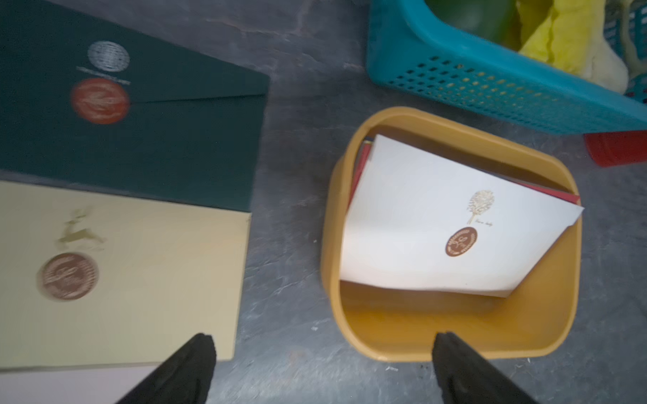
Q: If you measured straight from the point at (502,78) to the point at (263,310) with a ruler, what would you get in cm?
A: 24.0 centimeters
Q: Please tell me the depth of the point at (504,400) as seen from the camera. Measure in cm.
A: 6.1 centimeters
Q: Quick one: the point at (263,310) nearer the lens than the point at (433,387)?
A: yes
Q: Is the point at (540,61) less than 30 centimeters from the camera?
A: yes
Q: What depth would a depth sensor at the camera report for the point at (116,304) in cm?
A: 16.3 centimeters
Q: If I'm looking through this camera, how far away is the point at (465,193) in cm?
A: 18.5 centimeters
